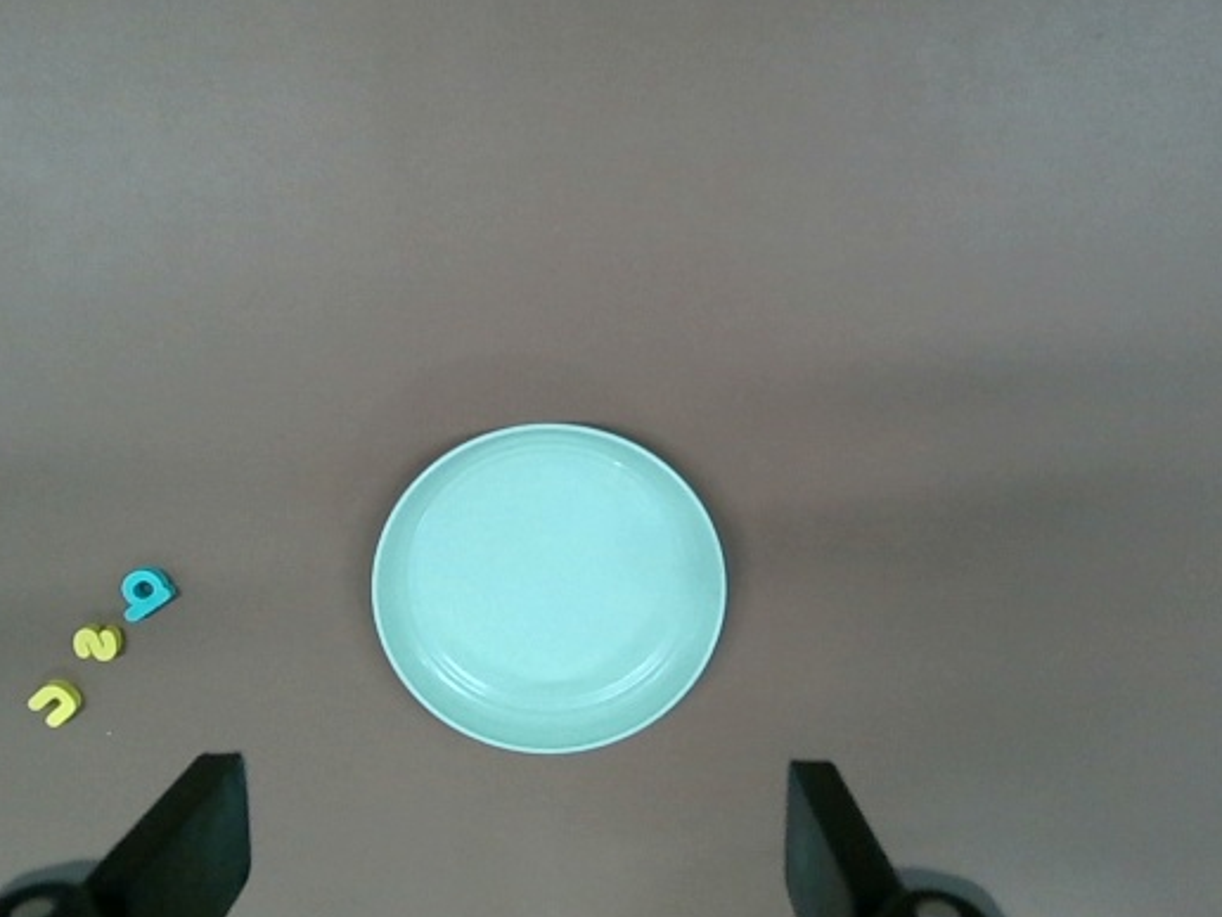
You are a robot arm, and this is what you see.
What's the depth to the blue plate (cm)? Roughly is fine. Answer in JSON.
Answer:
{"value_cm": 53}
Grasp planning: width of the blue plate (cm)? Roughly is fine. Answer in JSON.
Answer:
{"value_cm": 20}
